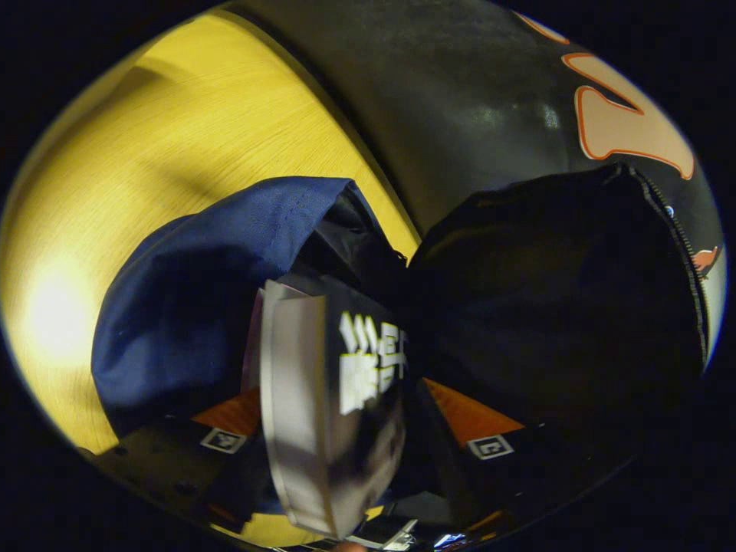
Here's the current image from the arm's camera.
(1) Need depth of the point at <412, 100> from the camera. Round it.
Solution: About 0.27 meters.
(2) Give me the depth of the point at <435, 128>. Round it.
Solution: About 0.30 meters.
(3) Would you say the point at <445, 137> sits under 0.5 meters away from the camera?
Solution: Yes.
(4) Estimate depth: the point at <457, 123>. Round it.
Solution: About 0.28 meters.
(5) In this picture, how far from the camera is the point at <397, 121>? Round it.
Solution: About 0.31 meters.
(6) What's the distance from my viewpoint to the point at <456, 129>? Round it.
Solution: About 0.29 meters.
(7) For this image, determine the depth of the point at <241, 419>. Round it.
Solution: About 0.07 meters.
